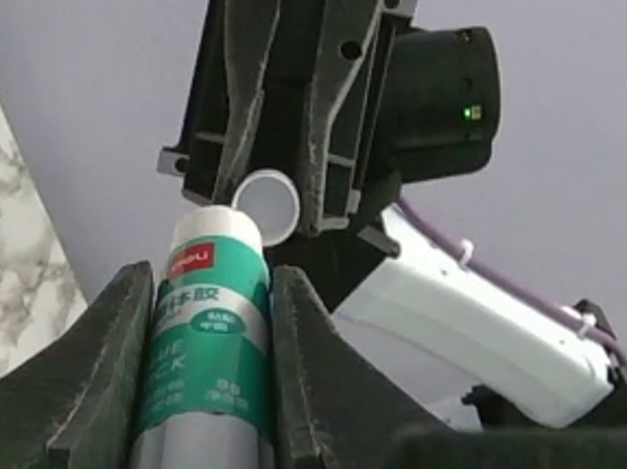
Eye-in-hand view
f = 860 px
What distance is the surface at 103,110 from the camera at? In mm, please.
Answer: 817 millimeters or so.
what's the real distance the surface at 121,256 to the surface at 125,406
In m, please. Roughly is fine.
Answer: I get 0.81 meters.
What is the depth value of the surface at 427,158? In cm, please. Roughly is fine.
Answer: 43 centimeters.
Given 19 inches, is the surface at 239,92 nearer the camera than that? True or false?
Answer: True
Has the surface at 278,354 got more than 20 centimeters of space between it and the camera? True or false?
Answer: False
